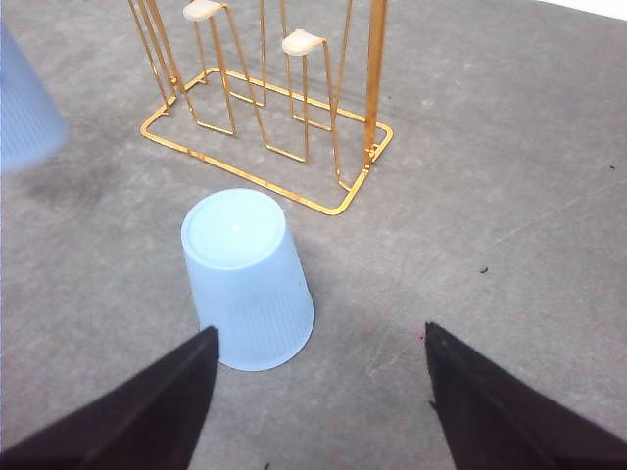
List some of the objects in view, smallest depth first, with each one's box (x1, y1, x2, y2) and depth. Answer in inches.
1. light blue plastic cup: [181, 189, 314, 371], 9.0 in
2. gold wire rack: [128, 0, 393, 215], 12.0 in
3. light blue plastic cup: [0, 24, 69, 173], 12.5 in

